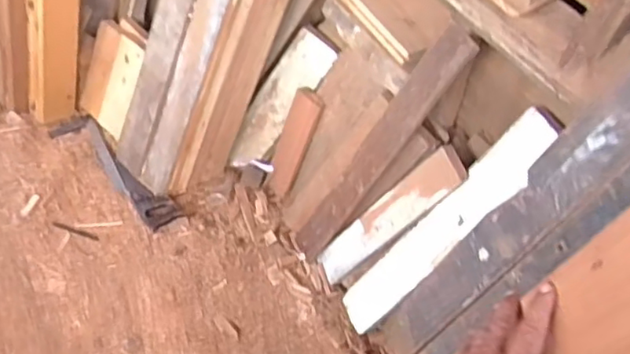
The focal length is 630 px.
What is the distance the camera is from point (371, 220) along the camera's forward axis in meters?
1.460

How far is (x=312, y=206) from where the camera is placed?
62.60 inches

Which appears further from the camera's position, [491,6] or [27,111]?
[27,111]

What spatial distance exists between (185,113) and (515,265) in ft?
2.756

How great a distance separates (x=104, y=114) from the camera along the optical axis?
1792 millimetres

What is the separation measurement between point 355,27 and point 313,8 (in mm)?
147

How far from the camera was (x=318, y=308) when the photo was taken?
1.549 m

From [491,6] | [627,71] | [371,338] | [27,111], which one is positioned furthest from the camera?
[27,111]

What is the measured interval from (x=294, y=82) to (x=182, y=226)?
464 mm

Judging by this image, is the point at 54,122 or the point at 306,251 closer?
the point at 306,251

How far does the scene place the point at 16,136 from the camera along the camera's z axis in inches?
68.78

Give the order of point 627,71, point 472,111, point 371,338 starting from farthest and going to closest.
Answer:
1. point 371,338
2. point 472,111
3. point 627,71

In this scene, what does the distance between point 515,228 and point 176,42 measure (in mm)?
872

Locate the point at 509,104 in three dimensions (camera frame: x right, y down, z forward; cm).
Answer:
(40.2, -15.1, 129.9)

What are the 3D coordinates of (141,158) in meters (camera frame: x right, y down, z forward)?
(-0.457, -0.048, 1.659)

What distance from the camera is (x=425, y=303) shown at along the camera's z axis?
4.751 ft

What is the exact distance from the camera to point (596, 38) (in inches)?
36.36

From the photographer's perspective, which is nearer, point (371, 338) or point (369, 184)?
point (369, 184)

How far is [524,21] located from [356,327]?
0.874 meters

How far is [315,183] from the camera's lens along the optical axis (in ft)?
5.202

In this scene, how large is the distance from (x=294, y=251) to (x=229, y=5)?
0.636 metres

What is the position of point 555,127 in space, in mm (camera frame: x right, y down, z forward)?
(441, -91, 1151)

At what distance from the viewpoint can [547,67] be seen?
3.331 feet
